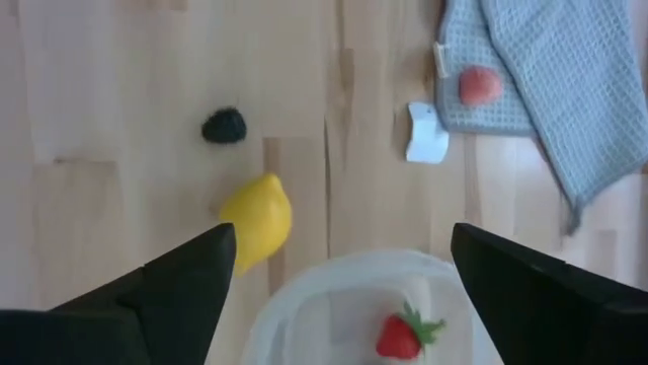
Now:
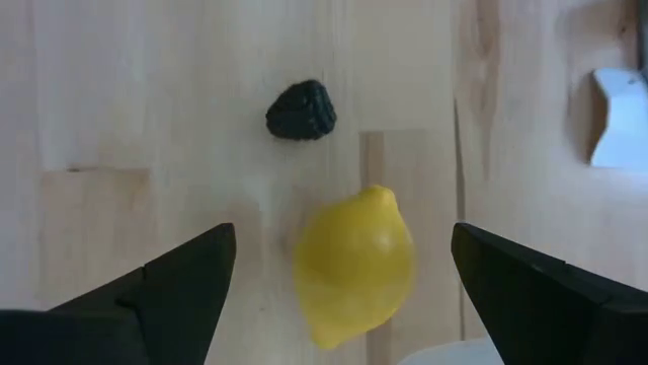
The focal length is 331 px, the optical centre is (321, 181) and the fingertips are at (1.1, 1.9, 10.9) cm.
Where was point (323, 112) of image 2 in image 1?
[238, 128]
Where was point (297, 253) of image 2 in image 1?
[221, 216]
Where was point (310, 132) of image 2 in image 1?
[229, 139]
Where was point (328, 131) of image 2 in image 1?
[241, 138]
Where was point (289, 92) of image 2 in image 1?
[216, 116]
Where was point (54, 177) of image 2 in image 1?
[44, 167]
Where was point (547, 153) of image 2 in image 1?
[380, 153]
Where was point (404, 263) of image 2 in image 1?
[285, 218]
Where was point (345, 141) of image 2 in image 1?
[253, 143]
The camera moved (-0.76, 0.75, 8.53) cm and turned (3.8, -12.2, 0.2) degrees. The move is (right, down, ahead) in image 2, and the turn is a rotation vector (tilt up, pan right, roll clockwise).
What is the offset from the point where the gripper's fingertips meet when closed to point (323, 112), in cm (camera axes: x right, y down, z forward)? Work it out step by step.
In image 1: (238, 128)
Lens distortion: small
Without the rotation = (238, 128) rotated by (-3.8, 12.2, -0.2) degrees = (310, 152)
Parallax in y = 152 - 112 = 40 px
Pixels from centre = 152 - 181 = -29 px
Depth = (focal length · move down - pixels from centre · move ahead) / parallax = (331 · 0.75 - (-29) · 8.53) / 40 = (248.25 - (-247.37)) / 40 = 495.62 / 40 = 12.4 cm
Right of the camera = (x - centre x) · depth / focal length = (323 - 321) · 12.4 / 331 = 0.1 cm
Down from the camera = (y - centre y) · depth / focal length = (112 - 181) · 12.4 / 331 = -2.6 cm
Offset = (right, down, depth) - fingertips = (0.1, -2.6, 12.4) - (1.1, 1.9, 10.9) = (-1.0, -4.5, 1.5) cm
Would closing now pinch that exact spot? no
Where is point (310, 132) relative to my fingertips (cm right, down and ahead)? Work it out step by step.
In image 1: (229, 139)
Lens distortion: small
Without the rotation = (229, 139) rotated by (-3.8, 12.2, -0.2) degrees = (302, 162)
Parallax in y = 162 - 132 = 30 px
Pixels from centre = 162 - 181 = -19 px
Depth = (focal length · move down - pixels from centre · move ahead) / parallax = (331 · 0.75 - (-19) · 8.53) / 30 = (248.25 - (-162.07)) / 30 = 410.32 / 30 = 13.7 cm
Right of the camera = (x - centre x) · depth / focal length = (310 - 321) · 13.7 / 331 = -0.5 cm
Down from the camera = (y - centre y) · depth / focal length = (132 - 181) · 13.7 / 331 = -2.0 cm
Offset = (right, down, depth) - fingertips = (-0.5, -2.0, 13.7) - (1.1, 1.9, 10.9) = (-1.6, -3.9, 2.8) cm
Would closing now pinch that exact spot? no
